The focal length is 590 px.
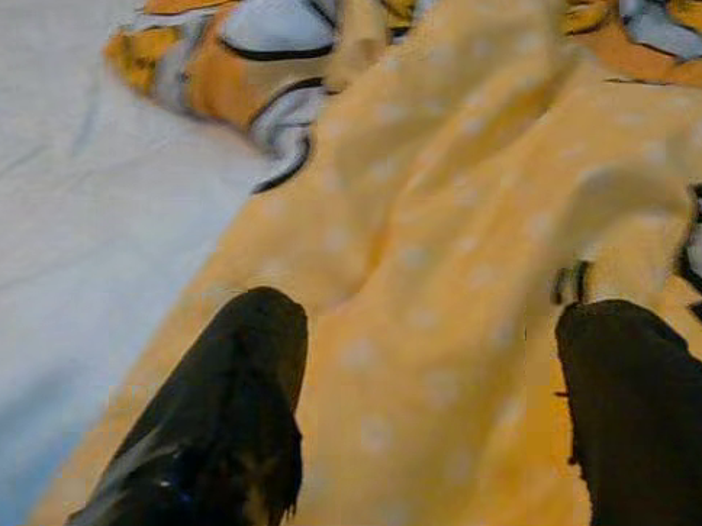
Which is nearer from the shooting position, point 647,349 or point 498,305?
point 647,349

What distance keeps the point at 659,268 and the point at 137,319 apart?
0.243 m

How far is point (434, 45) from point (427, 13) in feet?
0.135

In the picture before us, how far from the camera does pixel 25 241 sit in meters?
0.361

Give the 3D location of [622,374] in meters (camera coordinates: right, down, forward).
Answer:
(0.038, 0.016, 0.080)

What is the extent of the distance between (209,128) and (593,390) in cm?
38.5

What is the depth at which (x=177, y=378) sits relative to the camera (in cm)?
7.5

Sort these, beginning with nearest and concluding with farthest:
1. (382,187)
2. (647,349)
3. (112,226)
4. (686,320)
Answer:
(647,349), (686,320), (382,187), (112,226)

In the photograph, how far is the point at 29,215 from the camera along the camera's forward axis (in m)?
0.379

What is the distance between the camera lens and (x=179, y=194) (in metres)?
0.375

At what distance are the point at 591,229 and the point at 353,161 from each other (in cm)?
10.6

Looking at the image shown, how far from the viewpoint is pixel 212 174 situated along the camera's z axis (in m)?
0.386

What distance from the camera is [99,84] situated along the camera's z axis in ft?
1.630

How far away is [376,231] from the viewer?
0.823 ft

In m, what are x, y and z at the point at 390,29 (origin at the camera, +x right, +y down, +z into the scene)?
(0.022, -0.128, 0.321)

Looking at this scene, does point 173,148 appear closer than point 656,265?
No

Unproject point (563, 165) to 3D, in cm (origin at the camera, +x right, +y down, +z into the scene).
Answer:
(8.8, -4.0, 23.8)

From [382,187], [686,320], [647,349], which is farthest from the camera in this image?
[382,187]

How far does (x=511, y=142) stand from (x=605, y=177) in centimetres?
6.3

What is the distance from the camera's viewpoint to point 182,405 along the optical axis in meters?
0.069

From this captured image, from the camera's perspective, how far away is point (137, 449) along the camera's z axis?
66 mm

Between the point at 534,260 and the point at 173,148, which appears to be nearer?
the point at 534,260

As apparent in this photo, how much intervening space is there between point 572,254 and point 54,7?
638 millimetres
